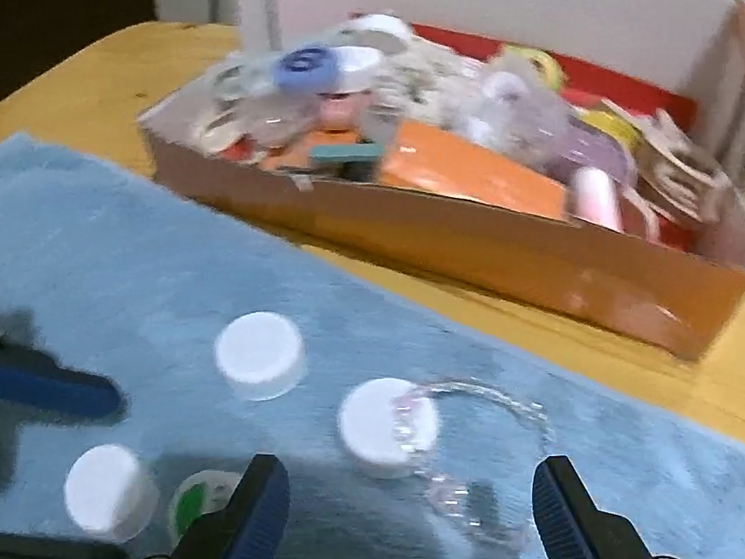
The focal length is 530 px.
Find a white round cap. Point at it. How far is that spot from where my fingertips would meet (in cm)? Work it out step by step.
Where the fingertips would meet: pixel (411, 477), depth: about 12.9 cm
White round cap: pixel (257, 352), depth: about 17.6 cm
Forward = object depth - fingertip depth = 17.6 - 12.9 = 4.7 cm
Right of the fingertips: about -5.2 cm
Down from the fingertips: about -3.0 cm
Total distance = sqrt(forward^2 + right^2 + down^2) = sqrt(4.7^2 + (-5.2)^2 + (-3.0)^2) = 7.6 cm
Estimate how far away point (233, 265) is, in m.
0.215
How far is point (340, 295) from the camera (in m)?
0.207
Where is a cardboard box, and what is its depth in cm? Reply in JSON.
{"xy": [640, 34], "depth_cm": 27.2}
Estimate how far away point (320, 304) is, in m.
0.203
